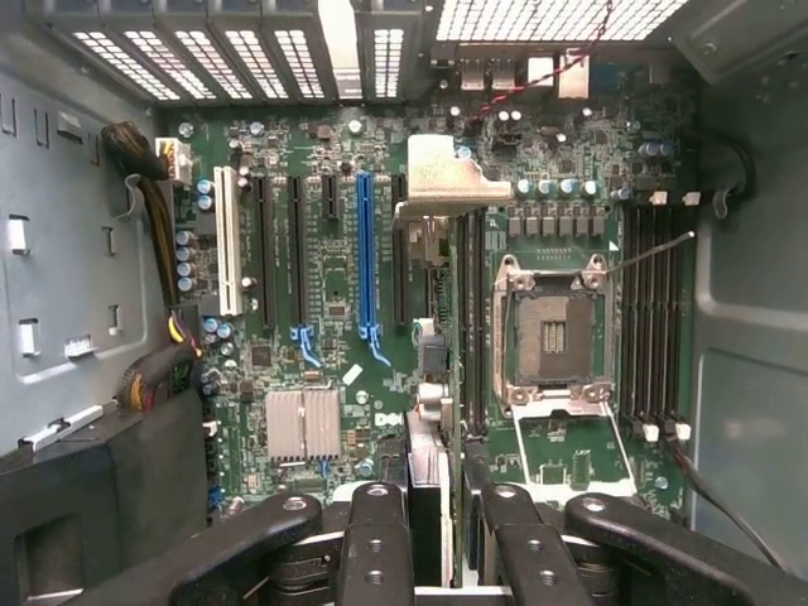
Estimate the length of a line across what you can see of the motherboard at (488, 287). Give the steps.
Real size ≈ 31.5 cm
Edge pixels: (179, 282), (690, 291)
Size in the image = sqrt((690 - 179)^2 + (291 - 282)^2) = 511 px
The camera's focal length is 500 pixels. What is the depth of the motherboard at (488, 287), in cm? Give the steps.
Depth = focal length * real size / size in the image = 500 * 31.5 / 511 = 30.8 cm
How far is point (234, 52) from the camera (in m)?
0.22
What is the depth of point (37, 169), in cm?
19.1
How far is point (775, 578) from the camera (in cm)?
7.7
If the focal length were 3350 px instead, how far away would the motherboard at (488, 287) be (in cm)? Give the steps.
Depth = focal length * real size / size in the image = 3350 * 31.5 / 511 = 206.5 cm
